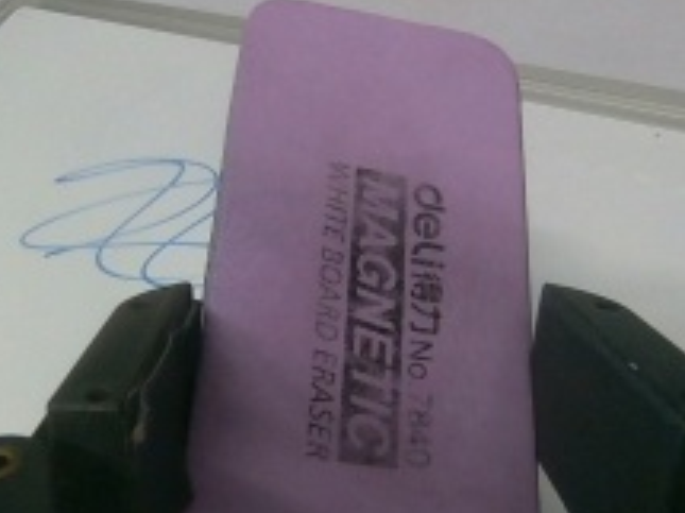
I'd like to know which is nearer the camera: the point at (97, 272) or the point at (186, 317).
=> point at (186, 317)
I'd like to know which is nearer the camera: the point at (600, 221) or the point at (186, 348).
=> point at (186, 348)
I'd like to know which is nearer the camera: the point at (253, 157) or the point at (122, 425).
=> point at (122, 425)
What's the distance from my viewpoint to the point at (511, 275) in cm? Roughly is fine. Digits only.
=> 10
